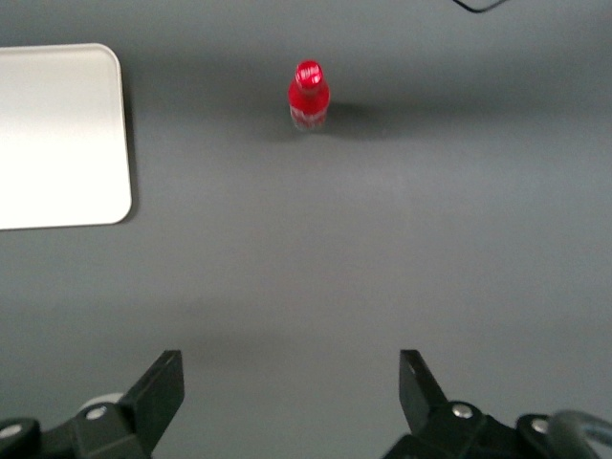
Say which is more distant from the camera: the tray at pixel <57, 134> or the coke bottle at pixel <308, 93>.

tray

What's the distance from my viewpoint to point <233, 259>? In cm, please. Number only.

56.7

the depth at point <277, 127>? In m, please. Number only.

0.558

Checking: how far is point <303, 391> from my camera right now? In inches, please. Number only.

22.9

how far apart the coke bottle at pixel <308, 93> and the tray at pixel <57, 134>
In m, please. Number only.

0.403

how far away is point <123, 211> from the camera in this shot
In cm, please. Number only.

55.9

